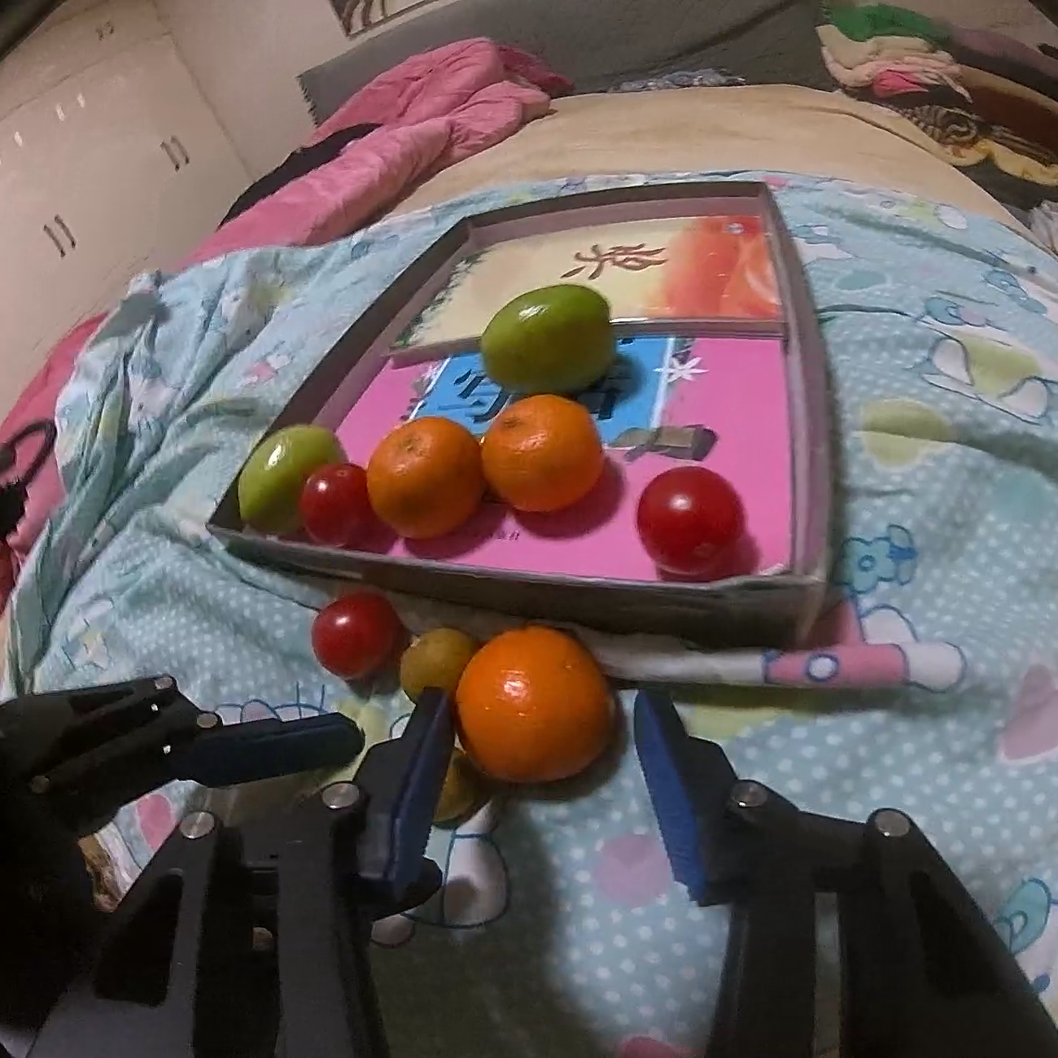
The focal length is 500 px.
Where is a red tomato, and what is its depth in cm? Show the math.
Location: (690, 512)
Edge pixels: (636, 521), (744, 521)
Span in the image = 744 - 636 = 108 px
Real span ~ 2.7 cm
Distance from the camera = focal length * real span / span in the image = 500 * 2.7 / 108 = 12.5 cm
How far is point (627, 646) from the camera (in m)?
0.125
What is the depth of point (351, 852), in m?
0.066
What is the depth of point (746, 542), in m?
0.133
